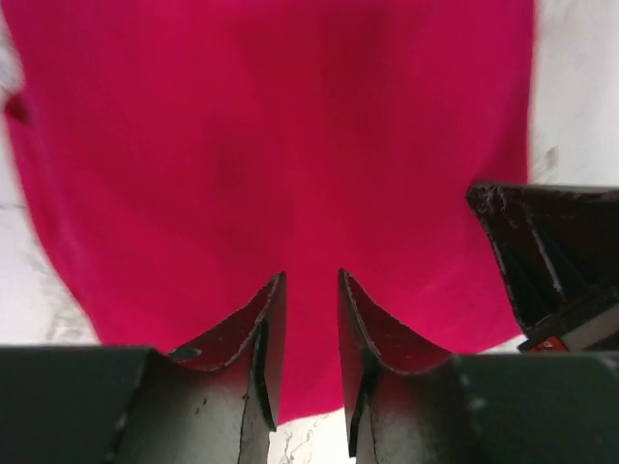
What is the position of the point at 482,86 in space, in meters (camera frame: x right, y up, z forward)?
(0.087, 0.076, 0.195)

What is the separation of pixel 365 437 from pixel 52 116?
0.544ft

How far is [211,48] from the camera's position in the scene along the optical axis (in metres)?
0.16

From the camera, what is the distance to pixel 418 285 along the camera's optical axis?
0.21m

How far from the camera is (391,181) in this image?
0.19 m

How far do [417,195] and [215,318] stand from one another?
0.12m

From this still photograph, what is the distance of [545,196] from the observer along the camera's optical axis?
0.517 ft

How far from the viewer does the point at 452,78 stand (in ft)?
0.62

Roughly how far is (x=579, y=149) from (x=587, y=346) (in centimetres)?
17.8

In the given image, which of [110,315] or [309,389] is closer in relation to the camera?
[110,315]

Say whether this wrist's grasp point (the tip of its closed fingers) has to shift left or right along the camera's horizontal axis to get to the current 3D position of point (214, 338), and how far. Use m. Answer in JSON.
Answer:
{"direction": "left", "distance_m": 0.020}

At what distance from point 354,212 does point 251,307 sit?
0.333 ft

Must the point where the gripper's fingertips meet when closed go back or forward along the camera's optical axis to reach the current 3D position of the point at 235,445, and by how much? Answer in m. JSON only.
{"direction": "back", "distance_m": 0.083}

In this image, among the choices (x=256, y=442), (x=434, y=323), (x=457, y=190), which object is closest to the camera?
(x=256, y=442)

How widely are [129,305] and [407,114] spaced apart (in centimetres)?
16.4

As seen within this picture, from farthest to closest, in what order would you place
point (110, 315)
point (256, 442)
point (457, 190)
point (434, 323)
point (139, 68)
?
point (434, 323) > point (457, 190) > point (110, 315) > point (139, 68) > point (256, 442)

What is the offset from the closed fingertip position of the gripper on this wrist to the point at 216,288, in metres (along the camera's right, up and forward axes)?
(-0.046, -0.008, 0.035)

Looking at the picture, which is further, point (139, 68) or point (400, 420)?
point (139, 68)

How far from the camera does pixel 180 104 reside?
15.9cm

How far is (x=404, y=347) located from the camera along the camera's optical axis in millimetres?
76

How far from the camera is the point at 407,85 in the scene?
18.2 cm

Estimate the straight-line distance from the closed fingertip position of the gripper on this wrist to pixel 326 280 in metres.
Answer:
0.05

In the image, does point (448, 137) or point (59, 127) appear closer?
point (59, 127)

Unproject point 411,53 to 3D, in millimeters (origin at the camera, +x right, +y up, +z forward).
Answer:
(46, 86, 179)

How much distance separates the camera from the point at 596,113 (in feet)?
0.81

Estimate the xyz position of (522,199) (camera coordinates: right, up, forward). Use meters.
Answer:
(0.093, 0.015, 0.169)

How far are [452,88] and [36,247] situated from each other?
21.8 cm
